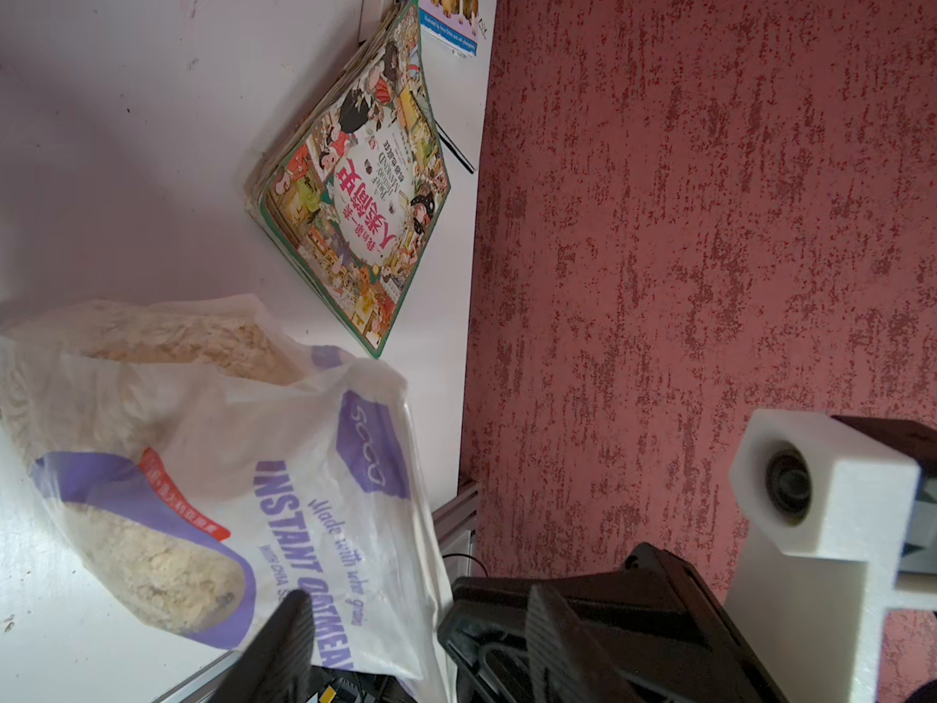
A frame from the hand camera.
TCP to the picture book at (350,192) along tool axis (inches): 12.5
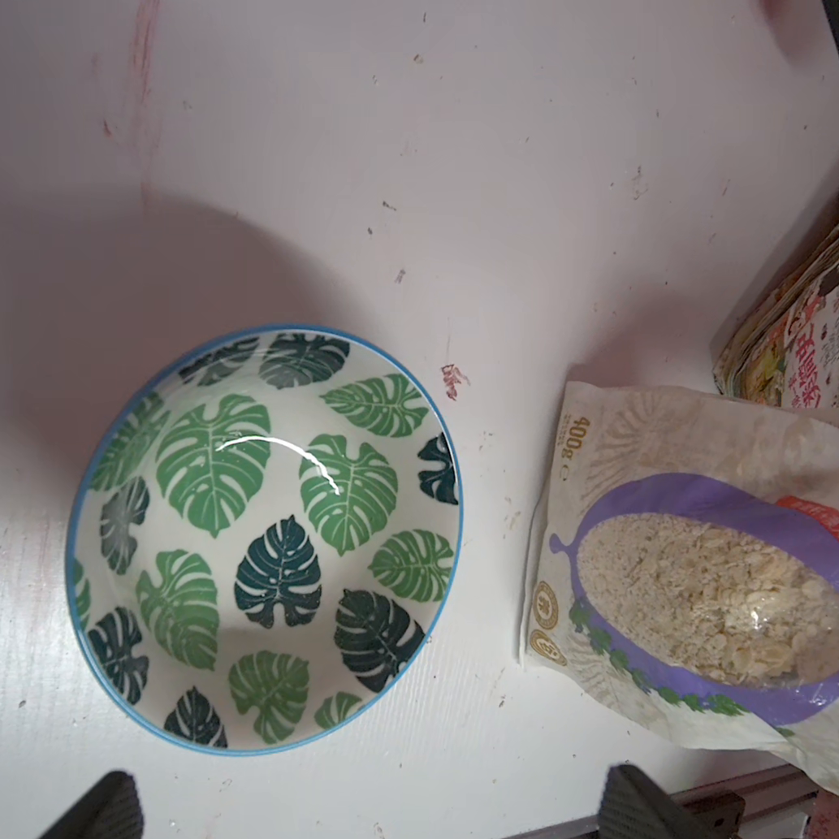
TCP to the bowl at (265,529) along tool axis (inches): 4.4
